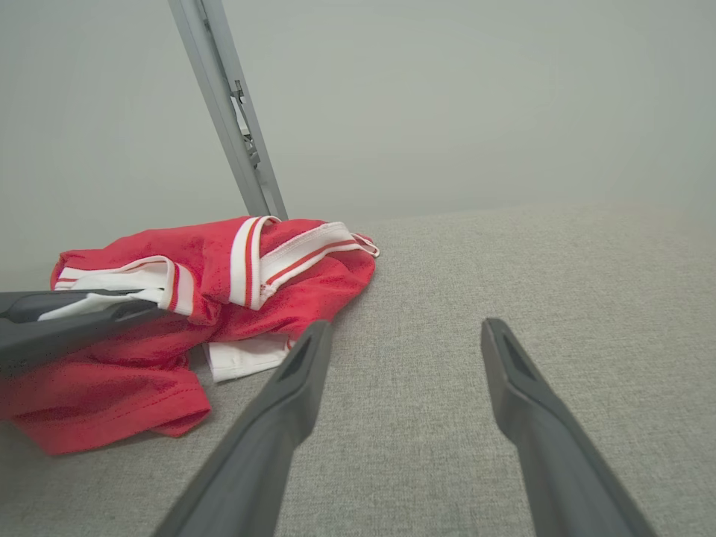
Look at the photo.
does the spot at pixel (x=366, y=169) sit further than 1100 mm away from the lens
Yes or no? No.
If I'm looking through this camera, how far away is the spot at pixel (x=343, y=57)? About 608 mm.
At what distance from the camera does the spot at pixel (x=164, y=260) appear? About 225 mm.
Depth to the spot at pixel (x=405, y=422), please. About 176 mm.
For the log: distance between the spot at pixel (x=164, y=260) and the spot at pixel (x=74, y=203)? About 723 mm.
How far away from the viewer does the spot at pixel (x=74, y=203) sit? About 785 mm.
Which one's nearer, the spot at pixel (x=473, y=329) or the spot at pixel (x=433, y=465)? The spot at pixel (x=433, y=465).
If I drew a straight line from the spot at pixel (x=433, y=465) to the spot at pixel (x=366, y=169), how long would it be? About 601 mm.
